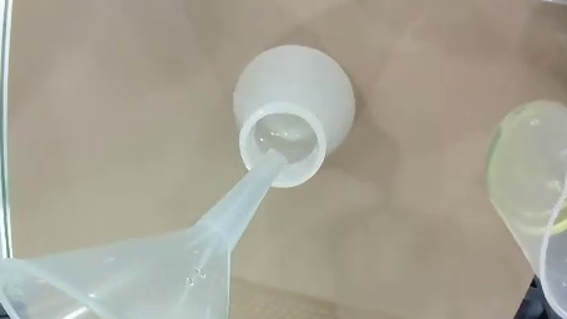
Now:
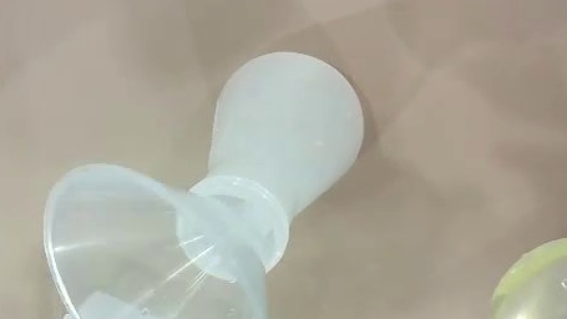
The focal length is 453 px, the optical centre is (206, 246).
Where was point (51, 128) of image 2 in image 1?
[84, 150]
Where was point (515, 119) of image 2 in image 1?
[471, 66]
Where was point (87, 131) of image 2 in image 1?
[118, 146]
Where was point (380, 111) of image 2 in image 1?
[364, 82]
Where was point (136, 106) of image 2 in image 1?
[161, 116]
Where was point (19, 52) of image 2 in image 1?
[48, 86]
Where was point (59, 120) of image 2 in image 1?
[90, 141]
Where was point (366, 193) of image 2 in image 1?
[367, 154]
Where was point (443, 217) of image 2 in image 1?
[433, 161]
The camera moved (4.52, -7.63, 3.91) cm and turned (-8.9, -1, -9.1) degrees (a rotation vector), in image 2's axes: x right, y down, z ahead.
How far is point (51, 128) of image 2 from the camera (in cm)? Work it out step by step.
Same point in image 1: (84, 150)
Lens distortion: too large to triangulate
Depth by eye ~ 38.5 cm
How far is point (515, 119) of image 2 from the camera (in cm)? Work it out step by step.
Same point in image 1: (471, 66)
Lens distortion: too large to triangulate
Depth by eye ~ 25.4 cm
